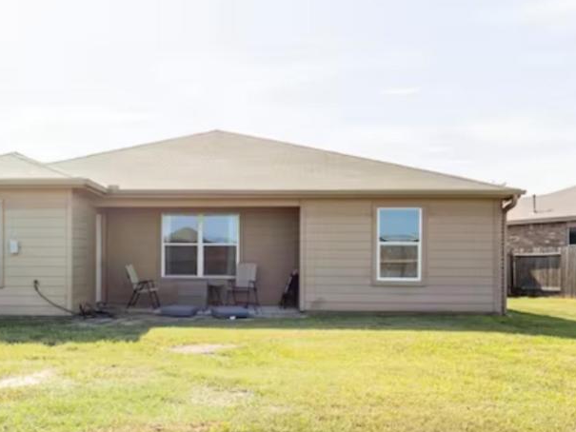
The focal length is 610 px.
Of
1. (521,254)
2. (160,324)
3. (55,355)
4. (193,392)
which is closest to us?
(193,392)

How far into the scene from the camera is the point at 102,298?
39.2 feet

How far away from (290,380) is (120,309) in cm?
678

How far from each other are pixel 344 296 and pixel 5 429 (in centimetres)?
819

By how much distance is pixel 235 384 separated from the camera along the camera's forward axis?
5.18 metres

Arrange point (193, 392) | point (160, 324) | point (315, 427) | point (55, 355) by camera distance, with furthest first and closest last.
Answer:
point (160, 324) → point (55, 355) → point (193, 392) → point (315, 427)

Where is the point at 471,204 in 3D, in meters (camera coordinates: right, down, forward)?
(3.29, -0.20, 11.52)

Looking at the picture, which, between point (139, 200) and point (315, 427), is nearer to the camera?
point (315, 427)

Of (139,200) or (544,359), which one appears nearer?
(544,359)

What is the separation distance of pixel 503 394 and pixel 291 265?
7.49m

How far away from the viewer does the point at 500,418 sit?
440 cm

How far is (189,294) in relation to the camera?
12.1 meters

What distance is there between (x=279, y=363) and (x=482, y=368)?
6.62 feet

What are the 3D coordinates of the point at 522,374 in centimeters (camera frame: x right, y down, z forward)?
(222, 152, 607)

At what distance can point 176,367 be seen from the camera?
5903 millimetres

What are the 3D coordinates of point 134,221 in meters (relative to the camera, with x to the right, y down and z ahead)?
(-3.14, 0.11, 12.22)

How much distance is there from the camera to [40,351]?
665cm

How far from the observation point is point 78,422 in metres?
3.86

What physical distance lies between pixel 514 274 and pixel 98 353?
15.8 meters

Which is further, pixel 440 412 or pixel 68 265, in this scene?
pixel 68 265

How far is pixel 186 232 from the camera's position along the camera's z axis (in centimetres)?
1226

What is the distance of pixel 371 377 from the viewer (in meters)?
5.67

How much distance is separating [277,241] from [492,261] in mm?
4016
